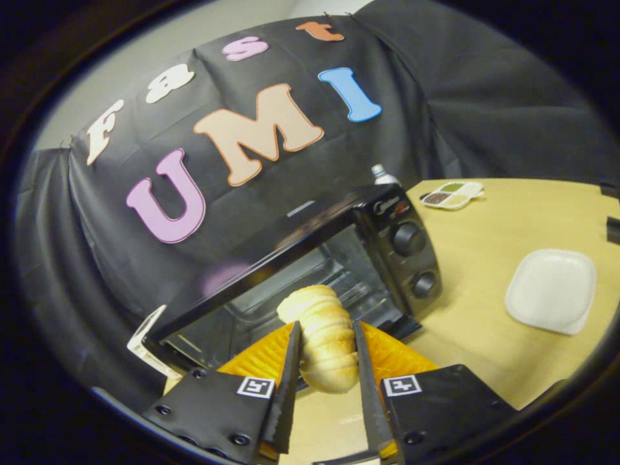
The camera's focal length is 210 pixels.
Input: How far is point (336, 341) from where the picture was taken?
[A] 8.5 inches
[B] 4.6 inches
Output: B
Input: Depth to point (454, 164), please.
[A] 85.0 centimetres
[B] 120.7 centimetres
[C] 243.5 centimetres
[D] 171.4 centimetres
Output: A
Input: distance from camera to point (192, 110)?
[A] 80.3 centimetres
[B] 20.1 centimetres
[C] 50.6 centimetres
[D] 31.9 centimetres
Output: C
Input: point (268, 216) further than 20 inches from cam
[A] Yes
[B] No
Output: A
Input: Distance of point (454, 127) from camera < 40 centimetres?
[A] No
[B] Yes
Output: A
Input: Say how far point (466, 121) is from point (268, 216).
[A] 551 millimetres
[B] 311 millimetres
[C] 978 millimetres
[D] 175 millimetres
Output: C
